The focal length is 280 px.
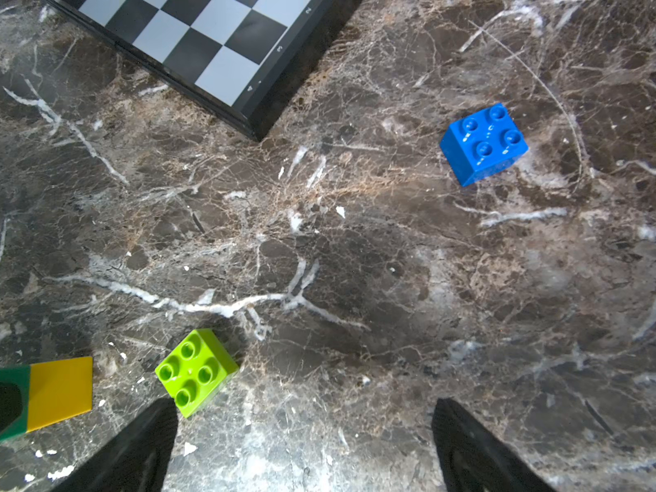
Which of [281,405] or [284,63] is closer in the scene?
[281,405]

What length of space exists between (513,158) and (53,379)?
29.0 cm

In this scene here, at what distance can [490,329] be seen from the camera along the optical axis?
0.542ft

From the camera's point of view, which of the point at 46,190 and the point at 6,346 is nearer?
the point at 6,346

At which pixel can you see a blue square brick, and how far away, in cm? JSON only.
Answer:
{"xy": [483, 144], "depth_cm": 16.9}

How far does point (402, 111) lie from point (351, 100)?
0.04 meters

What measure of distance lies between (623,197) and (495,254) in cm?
7.9

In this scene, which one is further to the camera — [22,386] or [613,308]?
[613,308]

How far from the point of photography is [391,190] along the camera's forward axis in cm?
18.7

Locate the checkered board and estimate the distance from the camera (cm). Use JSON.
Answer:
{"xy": [190, 38], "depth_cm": 18.7}

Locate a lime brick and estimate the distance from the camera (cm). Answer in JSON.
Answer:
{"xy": [196, 373], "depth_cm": 14.5}

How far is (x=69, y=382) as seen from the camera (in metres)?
0.15

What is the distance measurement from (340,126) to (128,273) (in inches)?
7.03

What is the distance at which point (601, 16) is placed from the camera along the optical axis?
207mm

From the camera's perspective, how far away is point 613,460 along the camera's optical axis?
14.9 centimetres

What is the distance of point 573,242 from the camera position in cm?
17.4

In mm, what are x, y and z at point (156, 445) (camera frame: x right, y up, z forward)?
(-52, -56, 78)

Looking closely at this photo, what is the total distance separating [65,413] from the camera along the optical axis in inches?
5.75

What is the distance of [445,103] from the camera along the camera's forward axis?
0.652ft

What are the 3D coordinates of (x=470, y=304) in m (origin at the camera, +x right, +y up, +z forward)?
(0.082, -0.032, 0.169)
